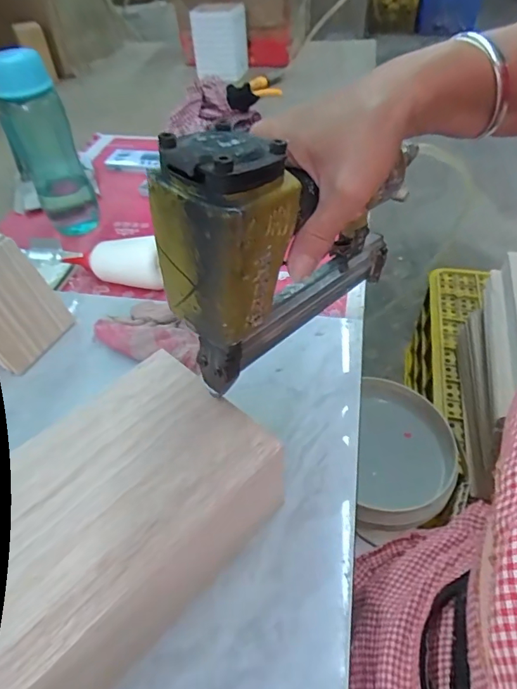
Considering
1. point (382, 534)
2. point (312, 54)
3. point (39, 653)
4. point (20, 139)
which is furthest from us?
point (312, 54)

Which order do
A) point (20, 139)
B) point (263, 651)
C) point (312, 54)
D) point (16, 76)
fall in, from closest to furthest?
point (263, 651) → point (16, 76) → point (20, 139) → point (312, 54)

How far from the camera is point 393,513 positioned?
678 millimetres

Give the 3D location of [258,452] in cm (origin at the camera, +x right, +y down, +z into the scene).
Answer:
(0.0, 6.9, 29.2)

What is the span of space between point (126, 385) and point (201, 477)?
0.316 ft

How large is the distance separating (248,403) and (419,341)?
87.8 centimetres

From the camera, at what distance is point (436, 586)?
1.051 ft

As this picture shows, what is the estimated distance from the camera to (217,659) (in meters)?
0.293

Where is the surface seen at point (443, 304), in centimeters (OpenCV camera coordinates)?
(44.5, -9.7, 109.8)

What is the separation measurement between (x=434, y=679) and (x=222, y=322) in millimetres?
241

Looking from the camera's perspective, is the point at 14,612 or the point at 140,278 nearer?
the point at 14,612

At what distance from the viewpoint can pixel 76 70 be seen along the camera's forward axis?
1.290 meters

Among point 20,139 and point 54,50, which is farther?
point 54,50

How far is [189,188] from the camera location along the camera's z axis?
0.201 meters

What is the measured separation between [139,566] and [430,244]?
1.806 metres

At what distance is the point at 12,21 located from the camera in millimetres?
1133

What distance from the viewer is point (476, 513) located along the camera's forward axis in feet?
1.194

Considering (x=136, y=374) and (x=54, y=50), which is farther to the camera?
(x=54, y=50)

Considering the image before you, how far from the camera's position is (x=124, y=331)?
46.5 centimetres

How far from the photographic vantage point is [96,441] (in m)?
0.301

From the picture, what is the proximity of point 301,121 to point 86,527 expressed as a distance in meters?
0.260

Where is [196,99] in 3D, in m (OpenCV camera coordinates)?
(-0.132, -0.518, 0.948)

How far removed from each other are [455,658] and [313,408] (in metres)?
0.208
